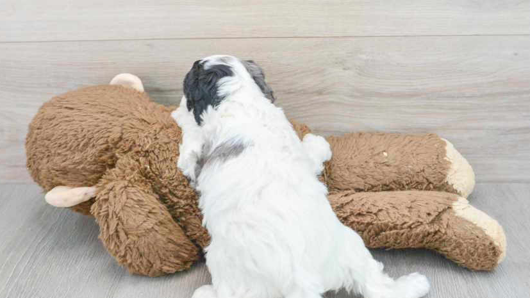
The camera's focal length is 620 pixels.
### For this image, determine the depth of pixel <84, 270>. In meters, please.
About 0.62 m.

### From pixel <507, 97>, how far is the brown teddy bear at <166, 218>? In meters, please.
The distance is about 0.39 m.

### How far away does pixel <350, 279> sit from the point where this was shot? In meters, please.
Maybe 0.54 m.

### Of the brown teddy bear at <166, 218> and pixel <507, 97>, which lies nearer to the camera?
That's the brown teddy bear at <166, 218>.

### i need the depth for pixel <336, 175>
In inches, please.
25 in or so.

